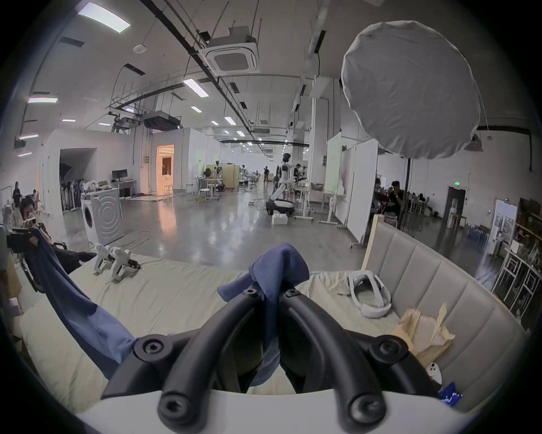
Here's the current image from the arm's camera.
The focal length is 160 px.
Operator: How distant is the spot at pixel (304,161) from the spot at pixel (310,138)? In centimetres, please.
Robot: I'd say 131.4 cm.
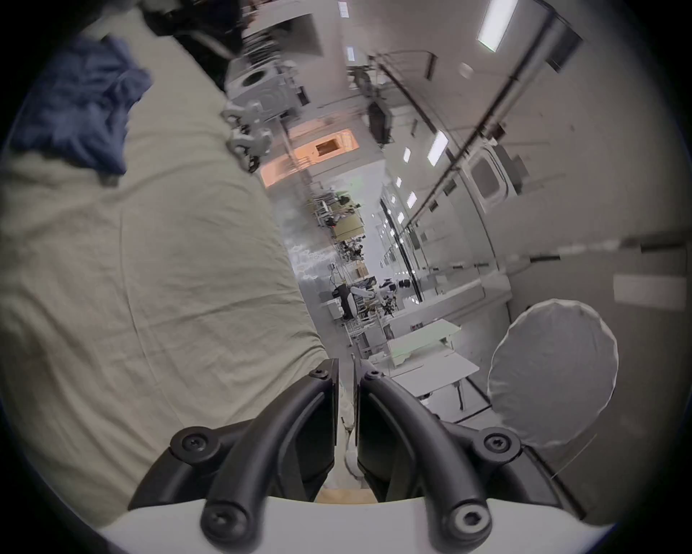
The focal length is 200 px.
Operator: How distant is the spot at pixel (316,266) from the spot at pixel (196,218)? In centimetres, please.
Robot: I'd say 332.7 cm.
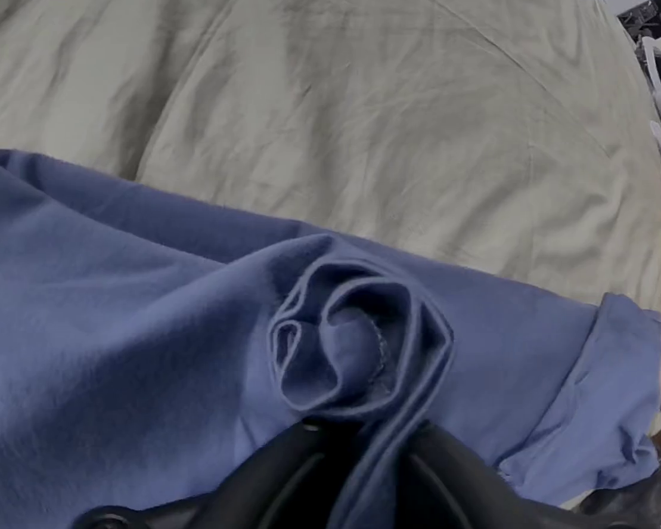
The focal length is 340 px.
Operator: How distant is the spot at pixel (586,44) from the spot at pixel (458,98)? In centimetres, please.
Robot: I'd say 39.3 cm.
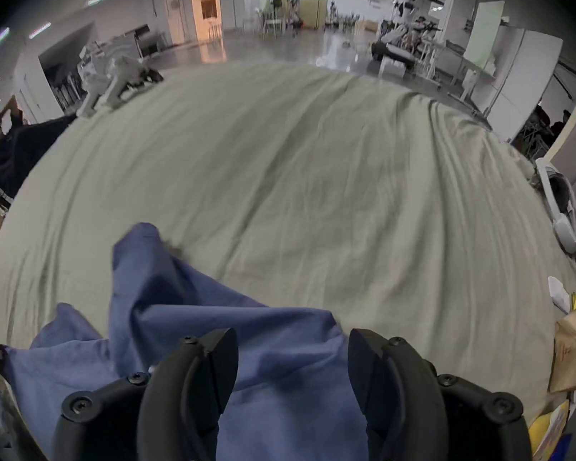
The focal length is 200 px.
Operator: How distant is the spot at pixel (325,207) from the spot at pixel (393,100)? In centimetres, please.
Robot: I'd say 37.3 cm.
